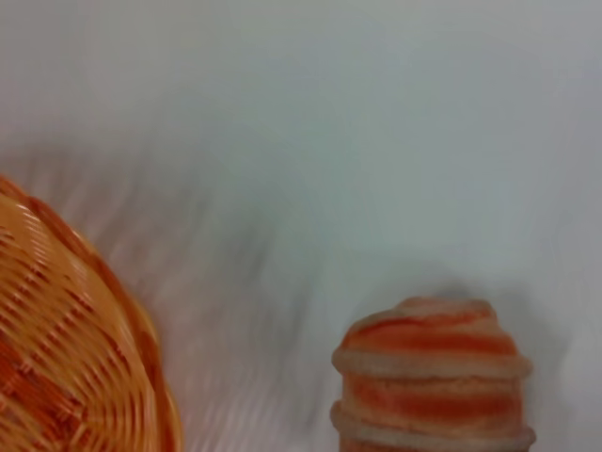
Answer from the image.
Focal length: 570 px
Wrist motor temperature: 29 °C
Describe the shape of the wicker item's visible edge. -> Curved, like part of a circle
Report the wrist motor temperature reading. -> The wrist motor temperature is 29 °C.
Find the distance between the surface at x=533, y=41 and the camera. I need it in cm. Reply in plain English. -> Around 20.9 cm.
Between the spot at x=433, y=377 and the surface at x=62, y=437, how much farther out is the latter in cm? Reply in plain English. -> My estimate is 4.8 cm.
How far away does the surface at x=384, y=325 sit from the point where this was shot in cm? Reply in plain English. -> About 18.1 cm from the camera.
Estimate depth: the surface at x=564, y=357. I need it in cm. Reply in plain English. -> Roughly 19.6 cm.
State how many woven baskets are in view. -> There is one woven basket in view.
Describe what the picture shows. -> Part of an orange-brown woven basket sits at the left on a pale, plain surface, with a ridged orange and beige object at the bottom edge.
